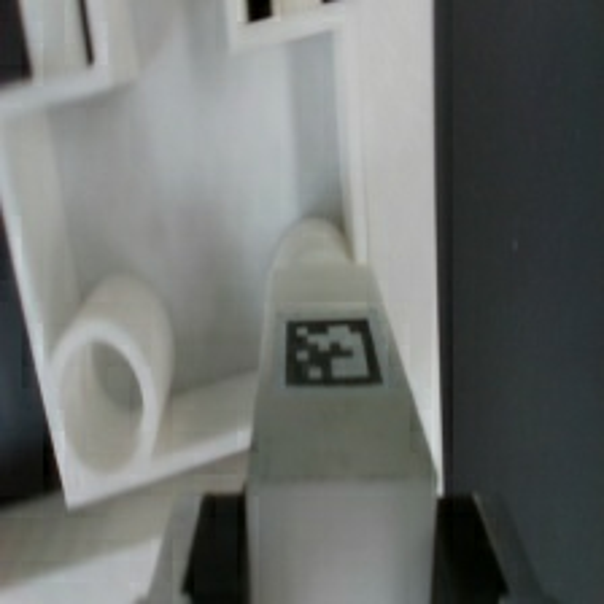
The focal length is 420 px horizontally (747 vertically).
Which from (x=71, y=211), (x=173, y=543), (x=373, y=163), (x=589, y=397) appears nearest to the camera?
(x=173, y=543)

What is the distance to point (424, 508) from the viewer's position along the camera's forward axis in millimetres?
71

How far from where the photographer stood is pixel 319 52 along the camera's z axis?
14.5cm

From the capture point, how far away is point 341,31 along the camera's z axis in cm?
12.1

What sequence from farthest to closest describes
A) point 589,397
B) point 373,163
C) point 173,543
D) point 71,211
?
point 589,397
point 71,211
point 373,163
point 173,543

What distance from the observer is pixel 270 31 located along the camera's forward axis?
0.388 feet

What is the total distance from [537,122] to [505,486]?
0.087m

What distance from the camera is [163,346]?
14.9 centimetres

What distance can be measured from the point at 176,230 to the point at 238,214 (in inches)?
0.87

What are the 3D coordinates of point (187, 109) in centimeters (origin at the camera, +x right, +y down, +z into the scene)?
(-4.0, -3.6, 14.4)

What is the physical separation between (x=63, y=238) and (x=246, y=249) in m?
0.062

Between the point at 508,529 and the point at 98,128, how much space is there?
13.6 cm

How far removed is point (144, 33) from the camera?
5.46 inches

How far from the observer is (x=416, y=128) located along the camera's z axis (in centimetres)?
12.4

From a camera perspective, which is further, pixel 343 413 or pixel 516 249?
pixel 516 249

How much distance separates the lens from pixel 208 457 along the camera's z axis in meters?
0.148

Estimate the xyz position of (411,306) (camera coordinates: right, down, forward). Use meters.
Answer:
(0.033, 0.002, 0.134)

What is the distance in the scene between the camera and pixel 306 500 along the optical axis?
6.9 centimetres

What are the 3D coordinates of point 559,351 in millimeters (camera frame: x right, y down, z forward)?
(104, 13, 176)

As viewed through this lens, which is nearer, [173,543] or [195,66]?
[173,543]

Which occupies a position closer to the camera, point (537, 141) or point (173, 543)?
point (173, 543)

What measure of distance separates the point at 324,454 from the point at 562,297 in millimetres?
142
